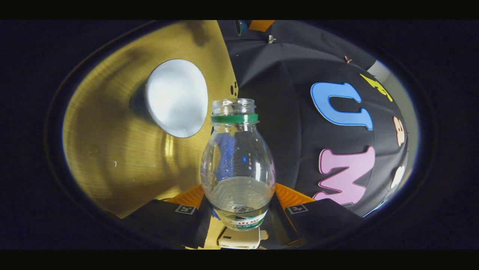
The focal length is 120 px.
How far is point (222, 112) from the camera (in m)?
0.08
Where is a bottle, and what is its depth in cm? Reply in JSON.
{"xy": [238, 174], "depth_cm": 8.2}
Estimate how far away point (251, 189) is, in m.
0.09
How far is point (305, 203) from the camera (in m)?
0.07
